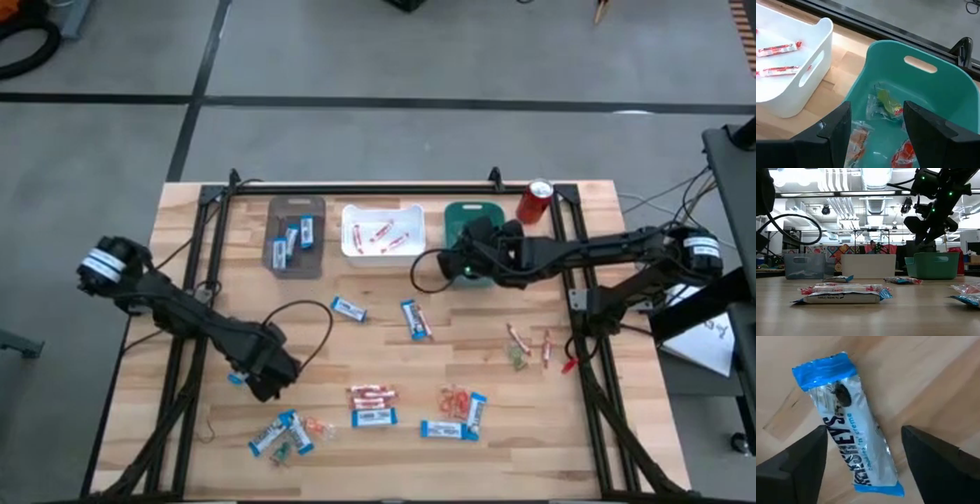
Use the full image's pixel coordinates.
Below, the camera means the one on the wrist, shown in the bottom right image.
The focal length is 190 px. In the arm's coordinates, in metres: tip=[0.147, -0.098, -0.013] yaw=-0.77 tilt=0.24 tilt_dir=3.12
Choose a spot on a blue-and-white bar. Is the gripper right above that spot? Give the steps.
Blue-and-white bar: at (849, 429)
Where the gripper would land: (867, 433)
Offset right in the picture ~ -0.008 m
Offset up in the picture ~ 0.011 m
Picture right, in the arm's axes = (cos(yaw), sin(yaw)) = (cos(-0.77), sin(-0.77)) = (0.718, -0.696)
Picture up, in the arm's axes = (-sin(yaw), cos(yaw)) = (0.696, 0.718)
Move = offset right * picture right + offset up * picture up = -0.008 * (0.718, -0.696) + 0.011 * (0.696, 0.718) = (0.002, 0.013) m
Goal = tip + move = (0.147, -0.098) + (0.002, 0.013) = (0.149, -0.085) m
Length of the move = sqrt(0.002**2 + 0.013**2) = 0.013 m
Lined up (within 0.02 m)? 0.013 < 0.02, so yes
